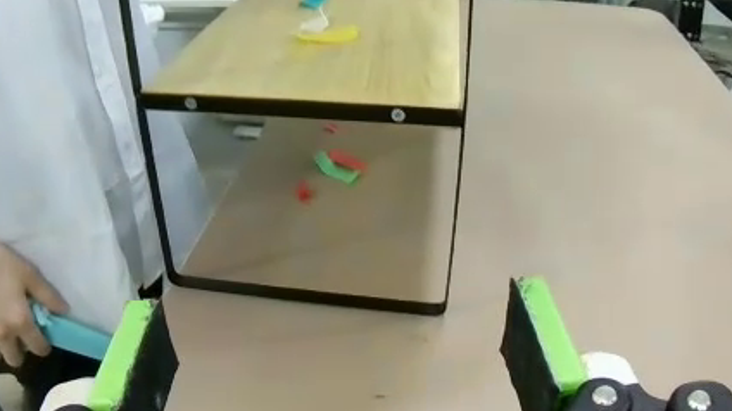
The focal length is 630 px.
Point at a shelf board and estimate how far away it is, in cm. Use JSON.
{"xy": [247, 64], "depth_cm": 41.1}
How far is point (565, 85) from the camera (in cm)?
73.9
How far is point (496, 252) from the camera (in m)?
0.472
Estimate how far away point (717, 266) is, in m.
0.425
